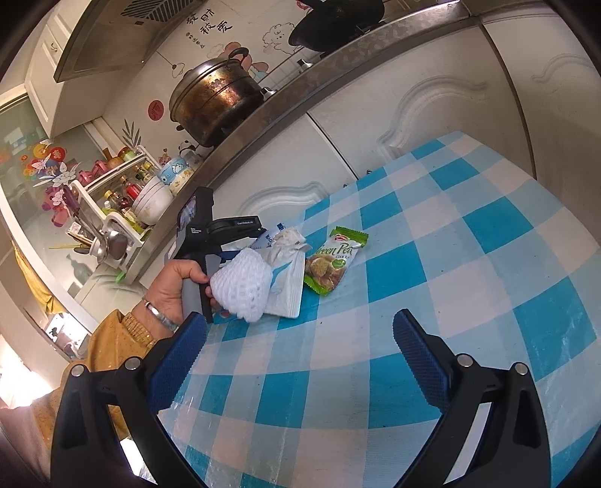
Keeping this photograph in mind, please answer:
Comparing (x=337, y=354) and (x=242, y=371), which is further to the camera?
(x=242, y=371)

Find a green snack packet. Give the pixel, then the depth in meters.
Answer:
(332, 258), 0.257 meters

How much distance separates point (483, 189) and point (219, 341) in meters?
0.40

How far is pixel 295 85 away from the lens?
0.972ft

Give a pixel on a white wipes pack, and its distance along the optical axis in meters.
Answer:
(287, 289), 0.250 meters

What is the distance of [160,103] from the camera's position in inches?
30.14

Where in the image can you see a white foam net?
(242, 289)

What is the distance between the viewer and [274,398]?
181mm

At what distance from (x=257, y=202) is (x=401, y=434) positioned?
453 millimetres

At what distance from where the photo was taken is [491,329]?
107 millimetres

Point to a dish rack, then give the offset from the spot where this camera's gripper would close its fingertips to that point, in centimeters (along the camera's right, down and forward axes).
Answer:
(112,210), offset (-59.0, -15.6, 40.3)

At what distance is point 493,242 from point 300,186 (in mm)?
353

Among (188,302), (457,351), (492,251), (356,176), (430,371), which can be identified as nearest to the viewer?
(430,371)

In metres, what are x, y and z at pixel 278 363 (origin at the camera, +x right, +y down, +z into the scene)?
(-0.024, 0.116, 0.213)

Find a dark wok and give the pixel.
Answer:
(338, 18)

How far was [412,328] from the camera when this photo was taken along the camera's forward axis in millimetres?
89

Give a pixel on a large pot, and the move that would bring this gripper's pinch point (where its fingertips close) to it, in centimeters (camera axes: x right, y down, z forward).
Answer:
[218,101], offset (-21.6, -41.3, 34.6)

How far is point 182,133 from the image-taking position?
0.87 metres

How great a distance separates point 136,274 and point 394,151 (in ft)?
2.78

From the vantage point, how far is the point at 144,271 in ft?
2.20

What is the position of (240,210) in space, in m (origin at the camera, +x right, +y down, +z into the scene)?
(-0.134, -0.083, 0.483)

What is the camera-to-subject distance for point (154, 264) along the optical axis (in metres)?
0.64

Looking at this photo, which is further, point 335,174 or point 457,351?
point 335,174
